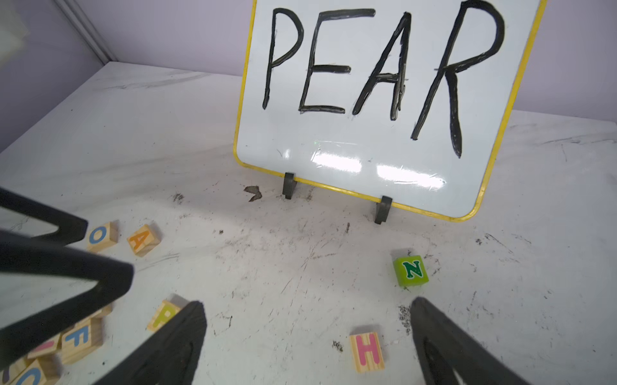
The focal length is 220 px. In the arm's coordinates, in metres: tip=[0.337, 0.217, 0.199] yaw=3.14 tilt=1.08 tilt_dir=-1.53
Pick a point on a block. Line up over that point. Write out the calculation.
Block: pixel (143, 240)
Spot straight below the gripper: (317, 335)
Gap right in the picture: about -0.237 m
Gap up in the picture: about 0.103 m
Picture right, in the arm's axes = (cos(yaw), sin(yaw)) = (cos(3.14), sin(3.14)) = (-1.000, 0.002)
Picture up, in the arm's axes = (-sin(yaw), cos(yaw)) = (-0.002, -1.000)
Move = gap right * picture right + gap up * picture up = -0.237 * (-1.000, 0.002) + 0.103 * (-0.002, -1.000) = (0.237, -0.103) m
Target = tip + move = (0.337, 0.217) + (0.237, -0.103) = (0.574, 0.114) m
Length of the move = sqrt(0.237^2 + (-0.103)^2) = 0.258 m
Already lined up (within 0.02 m)? 0.258 >= 0.02, so no
